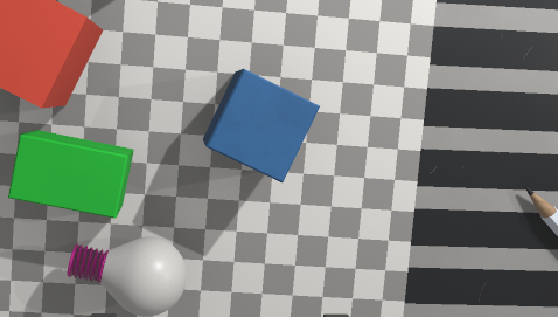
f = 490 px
Question: Judging from the image, how far is the surface at column 91, row 152 from the block near column 70, row 173? Answer in a sentence.
Answer: The distance separating the surface at column 91, row 152 and the block near column 70, row 173 is roughly 1.4 centimeters.

Question: how far away is the surface at column 138, row 256 from the bulb near column 134, row 274
Answer in a sentence.
Answer: A string stretched from the bulb near column 134, row 274 to the surface at column 138, row 256 would measure 0.8 centimeters.

Question: What is the depth value of the cube near column 260, row 124? Answer in a sentence.
Answer: The camera's distance to the cube near column 260, row 124 comes out to 22.9 centimeters.

Question: Give me the depth of the bulb near column 134, row 274. Answer in a sentence.
Answer: Seen from the camera, the bulb near column 134, row 274 lies at a depth of 23.0 centimeters.

Question: From the camera, how far is the block near column 70, row 173? Answer in a sentence.
Answer: Relative to the camera, the block near column 70, row 173 sits at a depth of 22.5 centimeters.

Question: What is the distance between the camera and the surface at column 459, row 32? Answer in a sentence.
Answer: The distance between the lens and the surface at column 459, row 32 is 28.4 centimeters.

Question: please estimate depth for the surface at column 277, row 184
Answer in a sentence.
Answer: Relative to the camera, the surface at column 277, row 184 sits at a depth of 27.5 centimeters.

